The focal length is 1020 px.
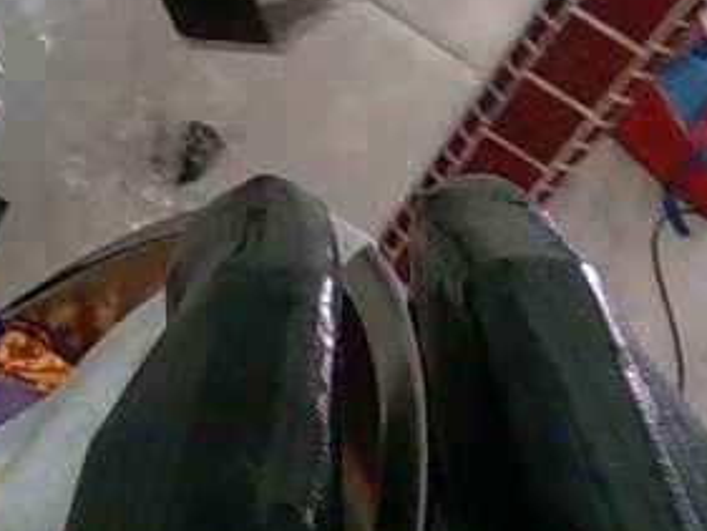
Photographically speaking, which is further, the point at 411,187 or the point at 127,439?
the point at 411,187

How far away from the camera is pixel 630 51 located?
54.5 centimetres

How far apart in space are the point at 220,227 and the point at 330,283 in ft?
0.05

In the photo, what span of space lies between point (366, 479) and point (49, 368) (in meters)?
0.10

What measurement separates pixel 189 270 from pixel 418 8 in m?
0.52

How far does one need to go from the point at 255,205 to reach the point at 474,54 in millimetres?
515

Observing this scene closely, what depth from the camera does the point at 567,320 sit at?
0.07 m

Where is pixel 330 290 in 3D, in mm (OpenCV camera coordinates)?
(-2, 2, 76)

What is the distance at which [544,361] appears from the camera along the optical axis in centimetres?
6.7

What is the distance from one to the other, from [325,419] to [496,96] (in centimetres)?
54.6

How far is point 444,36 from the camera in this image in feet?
1.92

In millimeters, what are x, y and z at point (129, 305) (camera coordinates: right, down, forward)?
(-37, 7, 169)

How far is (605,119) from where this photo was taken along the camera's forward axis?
57.8 cm

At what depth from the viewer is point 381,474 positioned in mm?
82

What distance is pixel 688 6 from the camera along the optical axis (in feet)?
1.71

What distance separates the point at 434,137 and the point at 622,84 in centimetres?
12.2

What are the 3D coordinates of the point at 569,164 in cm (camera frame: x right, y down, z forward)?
(12.7, -6.0, 60.4)

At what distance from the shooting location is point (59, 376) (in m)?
0.17

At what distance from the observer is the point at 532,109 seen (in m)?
0.58
